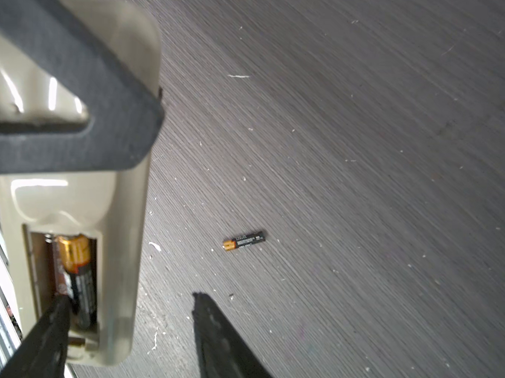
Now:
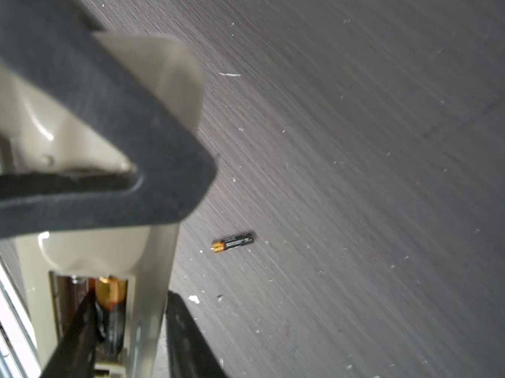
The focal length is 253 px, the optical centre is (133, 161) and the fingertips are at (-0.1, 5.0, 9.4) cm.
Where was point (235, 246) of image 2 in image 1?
[246, 244]
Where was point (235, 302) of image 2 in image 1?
[247, 302]
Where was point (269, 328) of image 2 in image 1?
[282, 328]
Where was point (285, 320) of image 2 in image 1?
[299, 320]
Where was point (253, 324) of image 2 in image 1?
[265, 324]
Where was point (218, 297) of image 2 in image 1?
[230, 296]
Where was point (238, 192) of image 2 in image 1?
[249, 190]
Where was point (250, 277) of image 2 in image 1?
[262, 276]
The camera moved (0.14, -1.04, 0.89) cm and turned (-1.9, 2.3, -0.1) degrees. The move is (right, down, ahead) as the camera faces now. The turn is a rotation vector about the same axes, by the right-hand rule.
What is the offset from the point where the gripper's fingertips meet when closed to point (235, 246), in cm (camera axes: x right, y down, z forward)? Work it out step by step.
Same point in image 1: (246, 244)
Lens distortion: small, but non-square pixels can throw off triangulation
Depth: about 27.2 cm
Right of the camera: about 11.1 cm
Down from the camera: about 8.6 cm
Offset = (right, down, depth) - fingertips = (11.1, 8.6, 27.2) - (-0.1, 5.0, 9.4) = (11.2, 3.6, 17.8) cm
If I closed now, would that point be between the fingertips? no
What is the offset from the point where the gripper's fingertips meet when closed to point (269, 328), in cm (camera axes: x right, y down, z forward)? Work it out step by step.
Same point in image 1: (282, 328)
Lens distortion: small
Without the rotation = (282, 328) rotated by (1.9, -2.3, 0.1) degrees = (265, 313)
Shift in y = 313 - 328 = -15 px
Pixels from centre = 313 - 161 = 152 px
Depth = (focal length * move down - pixels from centre * move ahead) / shift = (253 * (-1.04) - 152 * 0.89) / (-15) = (-263.12 - 135.28) / (-15) = -398.4 / (-15) = 26.6 cm
Right of the camera: about 14.5 cm
Down from the camera: about 16.6 cm
Offset = (right, down, depth) - fingertips = (14.5, 16.6, 26.6) - (-0.1, 5.0, 9.4) = (14.6, 11.6, 17.2) cm
If I closed now, would that point be between the fingertips? no
